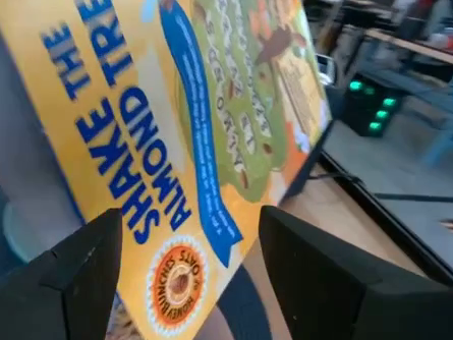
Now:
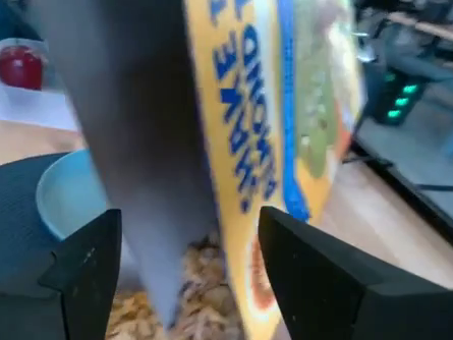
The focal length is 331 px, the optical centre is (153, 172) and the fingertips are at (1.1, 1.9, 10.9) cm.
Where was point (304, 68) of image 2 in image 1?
[234, 100]
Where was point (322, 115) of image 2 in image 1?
[266, 140]
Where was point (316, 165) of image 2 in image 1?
[254, 188]
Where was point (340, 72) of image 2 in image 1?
[295, 95]
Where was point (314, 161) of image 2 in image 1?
[251, 185]
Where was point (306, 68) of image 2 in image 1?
[239, 99]
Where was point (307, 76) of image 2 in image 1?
[243, 106]
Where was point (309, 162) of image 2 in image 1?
[245, 186]
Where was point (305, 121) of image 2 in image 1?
[239, 149]
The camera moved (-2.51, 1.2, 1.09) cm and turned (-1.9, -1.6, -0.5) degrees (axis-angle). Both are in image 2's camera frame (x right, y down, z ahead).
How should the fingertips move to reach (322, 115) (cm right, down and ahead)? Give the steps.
Same point in image 1: (266, 140)
Lens distortion: small
Without the rotation = (266, 140) rotated by (1.9, 1.6, 0.5) degrees = (277, 130)
Disparity in x = 277 - 322 = -45 px
Pixels from centre = 277 - 153 = 124 px
Depth = (focal length * move right - pixels from centre * move ahead) / disparity = (331 * (-2.51) - 124 * 1.09) / (-45) = (-830.81 - 135.16) / (-45) = -965.97 / (-45) = 21.5 cm
Right of the camera = (x - centre x) * depth / focal length = (322 - 153) * 21.5 / 331 = 11.0 cm
Down from the camera = (y - centre y) * depth / focal length = (115 - 172) * 21.5 / 331 = -3.7 cm
Offset = (right, down, depth) - fingertips = (11.0, -3.7, 21.5) - (1.1, 1.9, 10.9) = (9.9, -5.6, 10.6) cm
If I closed now, would that point be between the fingertips? no
